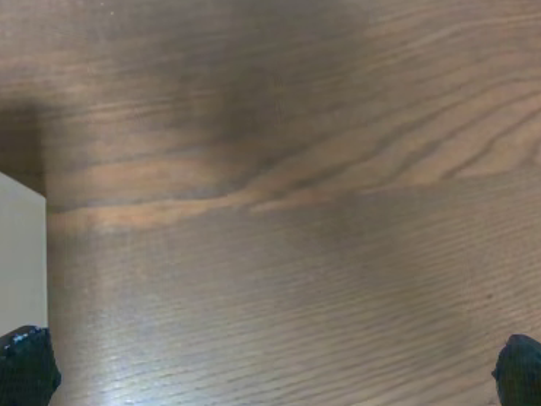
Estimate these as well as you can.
[INFO] distant one of the spot at <156, 377>, the spot at <461, 173>: The spot at <461, 173>
[INFO] the spot at <218, 124> distance to camera: 33 cm
[INFO] direct distance the spot at <218, 124>–the spot at <461, 173>: 18 cm
